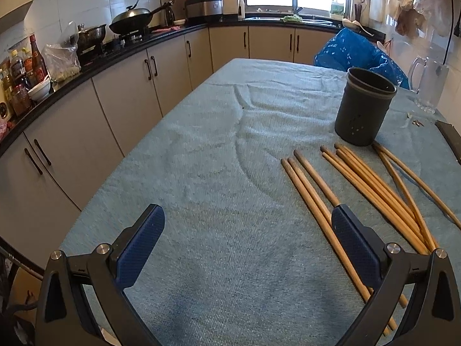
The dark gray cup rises 9.9 cm from the table.
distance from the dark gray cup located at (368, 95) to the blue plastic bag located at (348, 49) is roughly 67.0 cm
